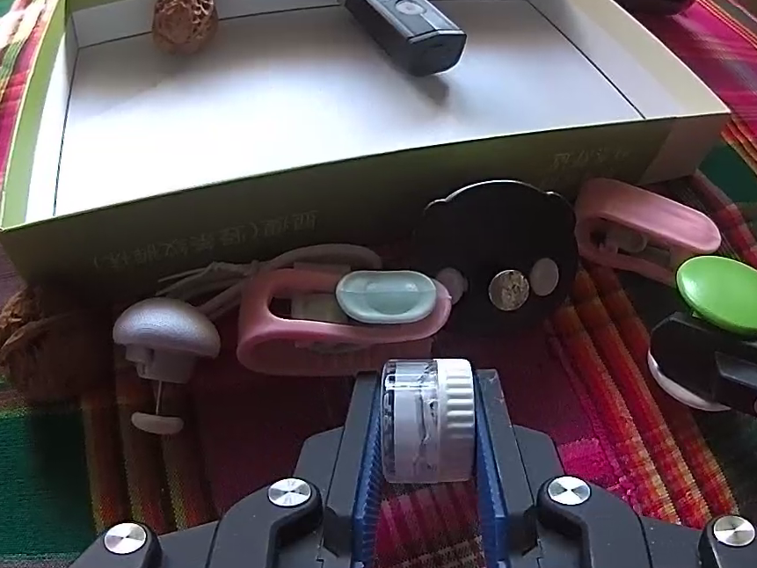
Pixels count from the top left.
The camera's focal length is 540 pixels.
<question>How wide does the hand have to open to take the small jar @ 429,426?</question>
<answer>1.8 cm</answer>
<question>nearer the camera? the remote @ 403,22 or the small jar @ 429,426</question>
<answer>The small jar</answer>
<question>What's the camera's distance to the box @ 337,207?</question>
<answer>13.5 cm</answer>
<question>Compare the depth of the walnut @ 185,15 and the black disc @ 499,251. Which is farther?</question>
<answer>The walnut</answer>
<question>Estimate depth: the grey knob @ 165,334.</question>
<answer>10.4 cm</answer>
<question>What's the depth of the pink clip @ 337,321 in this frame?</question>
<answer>11.8 cm</answer>
